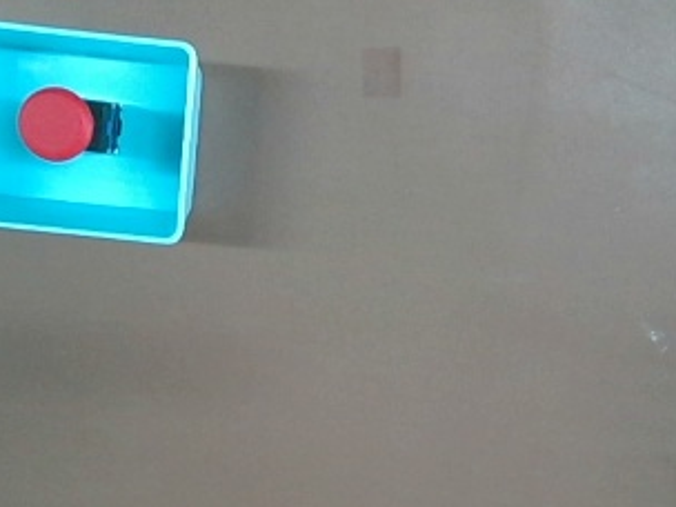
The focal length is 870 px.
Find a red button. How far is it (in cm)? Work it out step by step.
Position in the image: (56, 118)
Edge pixels: (29, 97), (82, 150)
Size in the image = sqrt((82 - 29)^2 + (150 - 97)^2) = 75 px
Physical size ≈ 3.9 cm
Depth = focal length * physical size / size in the image = 870 * 3.9 / 75 = 45.2 cm
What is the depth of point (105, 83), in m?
0.525
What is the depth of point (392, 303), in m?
0.556
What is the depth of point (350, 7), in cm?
52.8
